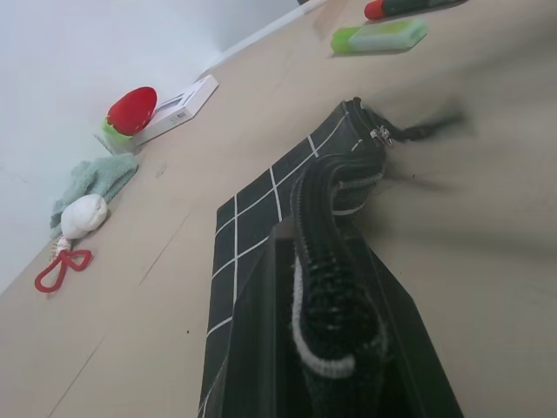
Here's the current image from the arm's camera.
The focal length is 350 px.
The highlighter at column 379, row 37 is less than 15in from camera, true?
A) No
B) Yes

B) Yes

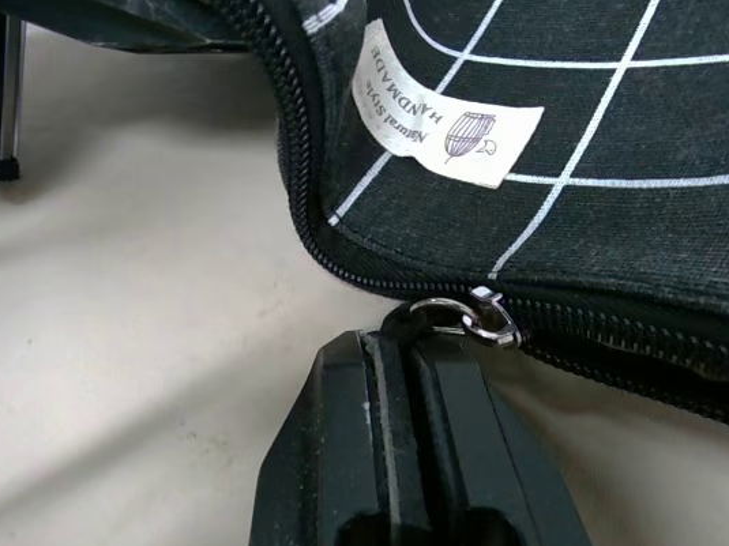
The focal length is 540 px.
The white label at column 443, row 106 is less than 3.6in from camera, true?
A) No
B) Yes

A) No

